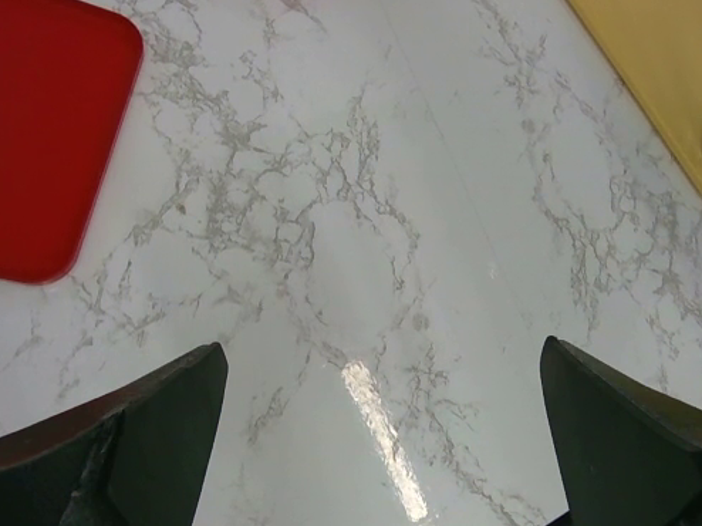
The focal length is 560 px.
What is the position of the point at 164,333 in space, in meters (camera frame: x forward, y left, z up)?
(0.346, 0.114, -0.043)

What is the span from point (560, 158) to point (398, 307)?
197mm

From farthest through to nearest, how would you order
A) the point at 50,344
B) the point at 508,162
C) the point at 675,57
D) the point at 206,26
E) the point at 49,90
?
the point at 675,57 → the point at 508,162 → the point at 206,26 → the point at 49,90 → the point at 50,344

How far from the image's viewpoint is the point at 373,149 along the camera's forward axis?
414 mm

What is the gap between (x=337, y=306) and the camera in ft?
1.242

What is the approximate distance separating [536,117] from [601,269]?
138mm

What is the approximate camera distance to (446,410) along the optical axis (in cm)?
38.0

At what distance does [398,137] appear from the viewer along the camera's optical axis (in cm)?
42.2

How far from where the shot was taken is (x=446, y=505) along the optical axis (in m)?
0.364

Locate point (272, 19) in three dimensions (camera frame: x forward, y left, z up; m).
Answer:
(0.419, 0.057, 0.179)

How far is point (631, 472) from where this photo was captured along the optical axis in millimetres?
89

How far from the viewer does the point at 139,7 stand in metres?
0.394

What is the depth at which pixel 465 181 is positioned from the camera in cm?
42.8

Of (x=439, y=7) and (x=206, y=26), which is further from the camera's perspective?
(x=439, y=7)

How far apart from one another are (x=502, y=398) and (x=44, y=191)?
0.328 meters

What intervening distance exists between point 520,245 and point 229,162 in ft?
0.736

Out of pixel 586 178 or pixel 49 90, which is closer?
pixel 49 90

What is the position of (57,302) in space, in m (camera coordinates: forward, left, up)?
(0.336, 0.172, -0.023)

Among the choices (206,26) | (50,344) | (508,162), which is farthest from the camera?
(508,162)

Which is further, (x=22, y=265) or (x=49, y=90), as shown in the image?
(x=49, y=90)

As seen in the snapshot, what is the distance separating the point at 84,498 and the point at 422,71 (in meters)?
0.416

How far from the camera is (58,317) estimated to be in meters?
0.334

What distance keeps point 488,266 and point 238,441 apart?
216 mm
